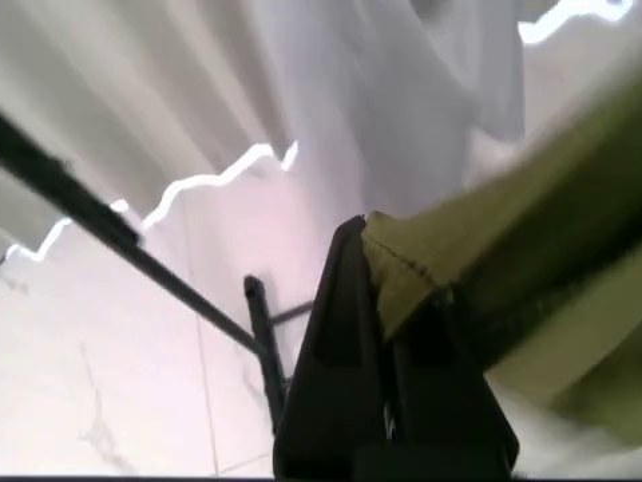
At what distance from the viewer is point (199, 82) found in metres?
1.069

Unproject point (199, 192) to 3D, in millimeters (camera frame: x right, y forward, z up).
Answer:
(-348, 1258, 142)

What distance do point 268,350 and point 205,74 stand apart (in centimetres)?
67.6

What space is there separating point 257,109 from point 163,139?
0.268 metres

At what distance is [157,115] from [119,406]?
70.5 cm

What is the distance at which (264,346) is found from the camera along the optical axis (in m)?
0.906

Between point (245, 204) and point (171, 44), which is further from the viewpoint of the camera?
point (245, 204)

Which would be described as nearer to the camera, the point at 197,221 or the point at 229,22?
the point at 229,22

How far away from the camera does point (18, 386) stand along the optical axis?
3.516 feet

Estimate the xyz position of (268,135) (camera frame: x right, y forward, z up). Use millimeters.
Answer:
(-145, 1213, 294)

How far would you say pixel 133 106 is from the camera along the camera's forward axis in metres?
1.078

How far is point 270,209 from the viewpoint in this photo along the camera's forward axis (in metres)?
1.146

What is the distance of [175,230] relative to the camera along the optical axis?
1204mm

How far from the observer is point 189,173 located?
1278mm

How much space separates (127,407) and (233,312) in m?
0.308

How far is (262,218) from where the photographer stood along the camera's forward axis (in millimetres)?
1137

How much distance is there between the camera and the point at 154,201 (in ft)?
4.118

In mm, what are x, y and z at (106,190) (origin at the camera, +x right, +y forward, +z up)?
(-601, 1222, 141)

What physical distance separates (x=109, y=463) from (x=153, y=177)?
0.719m

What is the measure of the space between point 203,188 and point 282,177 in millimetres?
244
